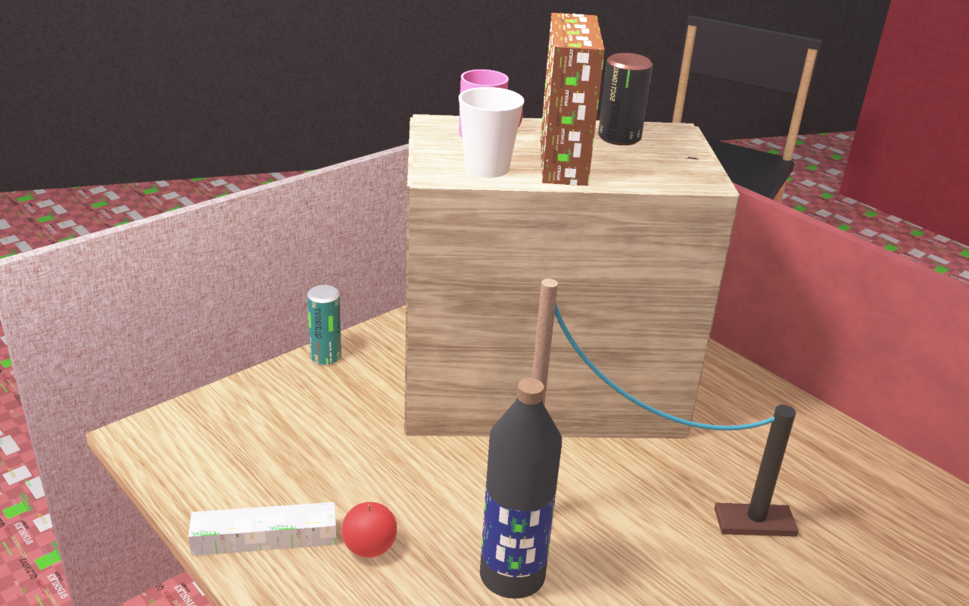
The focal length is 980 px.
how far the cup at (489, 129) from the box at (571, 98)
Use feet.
0.4
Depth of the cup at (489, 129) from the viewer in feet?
4.2
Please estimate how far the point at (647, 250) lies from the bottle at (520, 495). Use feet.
1.3
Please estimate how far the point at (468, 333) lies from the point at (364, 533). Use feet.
1.1
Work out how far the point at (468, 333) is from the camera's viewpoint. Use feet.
4.7
